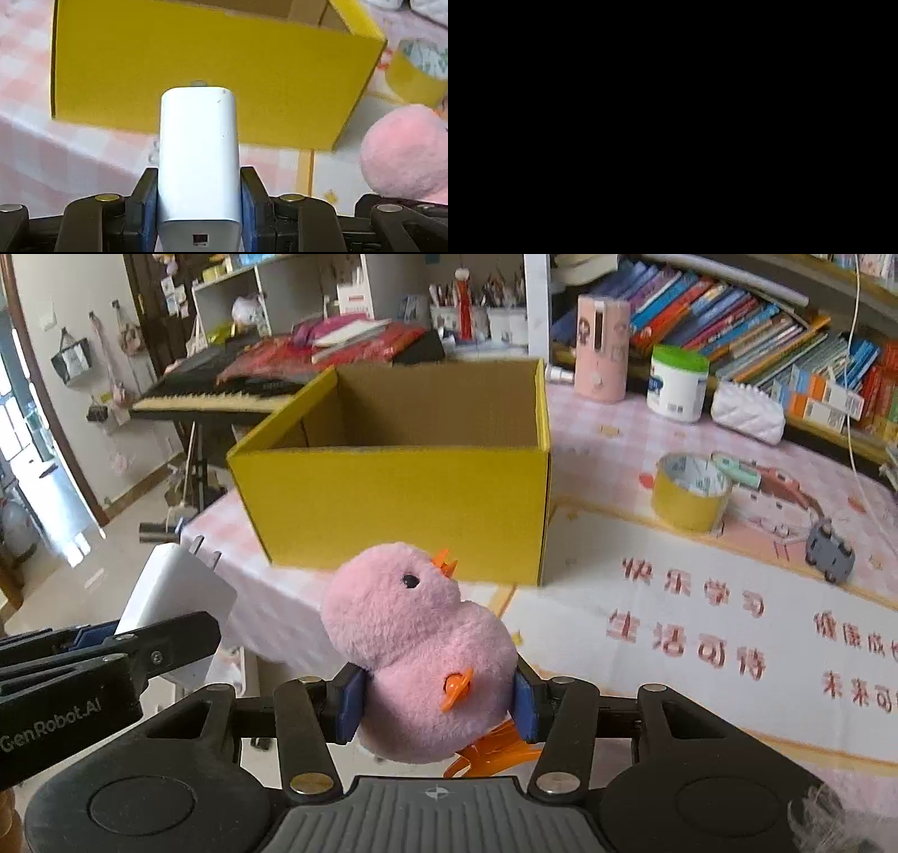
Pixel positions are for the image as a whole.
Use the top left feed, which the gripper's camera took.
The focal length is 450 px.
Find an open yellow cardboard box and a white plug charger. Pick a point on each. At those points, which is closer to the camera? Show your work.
Open yellow cardboard box: at (202, 70), depth: about 31.9 cm
White plug charger: at (200, 166), depth: about 13.1 cm
Depths: 13.1 < 31.9
Closer to the camera: white plug charger
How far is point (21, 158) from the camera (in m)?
0.35
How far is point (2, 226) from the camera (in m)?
0.09
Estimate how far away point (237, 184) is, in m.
0.13
